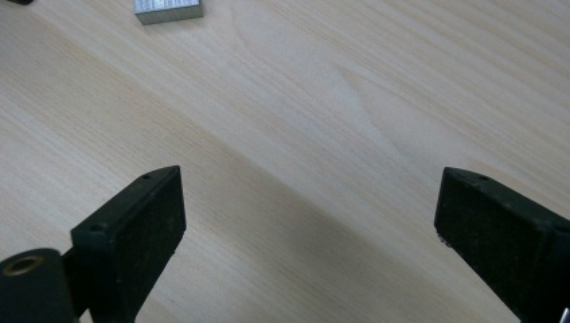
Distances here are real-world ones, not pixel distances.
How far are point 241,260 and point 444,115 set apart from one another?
0.428 feet

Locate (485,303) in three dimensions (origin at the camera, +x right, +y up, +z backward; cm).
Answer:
(9.9, -7.0, -14.2)

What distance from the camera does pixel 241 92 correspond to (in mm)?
156

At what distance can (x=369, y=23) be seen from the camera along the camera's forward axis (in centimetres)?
16.4

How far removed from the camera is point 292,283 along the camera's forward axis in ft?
0.465

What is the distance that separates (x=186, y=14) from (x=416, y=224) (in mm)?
164

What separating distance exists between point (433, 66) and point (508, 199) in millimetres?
111

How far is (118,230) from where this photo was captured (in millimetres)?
61

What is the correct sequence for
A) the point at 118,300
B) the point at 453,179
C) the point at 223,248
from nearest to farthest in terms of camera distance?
the point at 118,300, the point at 453,179, the point at 223,248

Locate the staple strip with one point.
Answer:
(167, 11)

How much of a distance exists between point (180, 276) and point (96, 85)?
4.31 inches

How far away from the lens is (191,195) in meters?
0.147

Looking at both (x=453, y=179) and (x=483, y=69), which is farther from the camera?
(x=483, y=69)

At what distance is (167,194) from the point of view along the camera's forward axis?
0.083 metres

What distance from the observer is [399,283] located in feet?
0.468

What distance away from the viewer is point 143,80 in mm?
156

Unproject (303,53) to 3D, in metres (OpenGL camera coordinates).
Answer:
(0.010, 0.059, -0.160)

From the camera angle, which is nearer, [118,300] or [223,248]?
[118,300]
